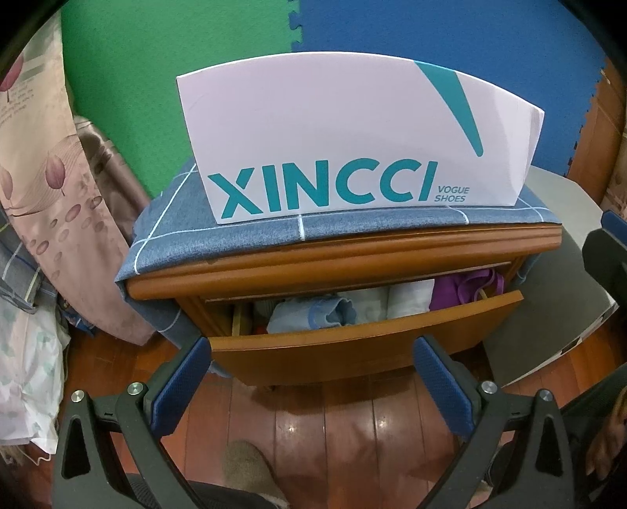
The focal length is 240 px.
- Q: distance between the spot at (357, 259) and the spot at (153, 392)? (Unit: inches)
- roughly 6.1 inches
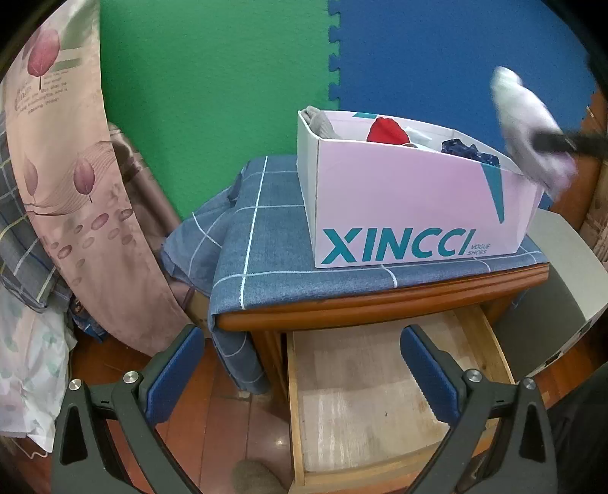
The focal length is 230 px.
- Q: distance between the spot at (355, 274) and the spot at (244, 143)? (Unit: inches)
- roughly 18.4 inches
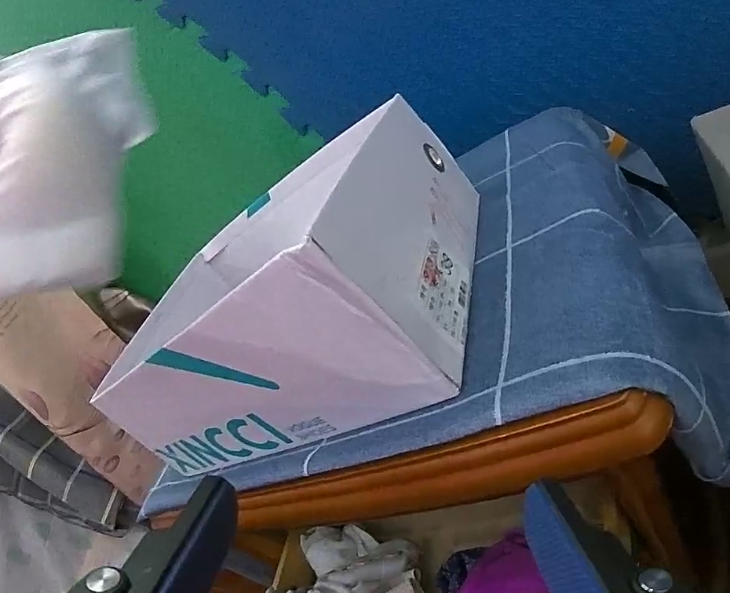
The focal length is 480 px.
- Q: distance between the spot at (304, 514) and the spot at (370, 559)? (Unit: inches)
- roughly 7.0 inches
